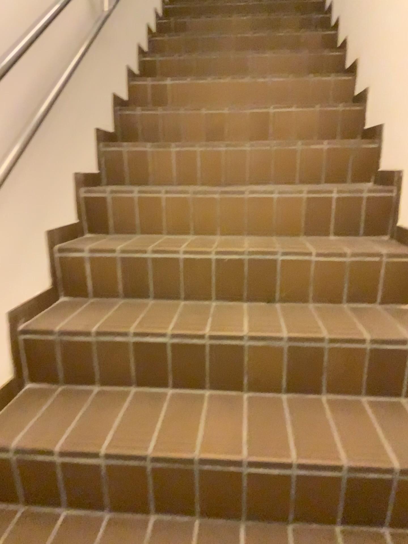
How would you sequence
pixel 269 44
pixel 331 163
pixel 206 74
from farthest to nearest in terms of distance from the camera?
pixel 269 44, pixel 206 74, pixel 331 163

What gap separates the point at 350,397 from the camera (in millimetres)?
1252

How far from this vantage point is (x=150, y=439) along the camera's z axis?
3.52ft

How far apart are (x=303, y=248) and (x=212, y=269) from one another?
1.01ft

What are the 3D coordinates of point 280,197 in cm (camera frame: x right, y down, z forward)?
(29, -25, 170)

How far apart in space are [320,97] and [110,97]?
1.02 meters

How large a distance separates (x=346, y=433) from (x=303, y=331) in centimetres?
28

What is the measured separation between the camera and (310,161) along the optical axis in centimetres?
193

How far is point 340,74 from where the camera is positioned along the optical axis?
2404mm

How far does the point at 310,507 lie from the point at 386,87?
5.27 feet

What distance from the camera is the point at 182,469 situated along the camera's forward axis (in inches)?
40.3

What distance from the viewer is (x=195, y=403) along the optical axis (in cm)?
121

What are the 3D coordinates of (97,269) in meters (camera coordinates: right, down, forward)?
(-0.36, 0.01, 1.55)

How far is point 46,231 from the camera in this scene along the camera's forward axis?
1.47 m

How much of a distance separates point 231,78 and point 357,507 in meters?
2.16

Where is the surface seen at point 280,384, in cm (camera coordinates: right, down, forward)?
(22, 33, 128)

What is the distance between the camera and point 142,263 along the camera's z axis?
153 centimetres

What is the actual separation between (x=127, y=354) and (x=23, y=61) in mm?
882

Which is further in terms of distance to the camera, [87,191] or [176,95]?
[176,95]

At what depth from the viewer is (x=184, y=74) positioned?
8.40ft

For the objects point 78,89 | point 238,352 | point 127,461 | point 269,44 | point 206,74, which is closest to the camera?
point 127,461

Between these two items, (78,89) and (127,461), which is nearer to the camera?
(127,461)

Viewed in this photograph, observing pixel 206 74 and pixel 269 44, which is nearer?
pixel 206 74
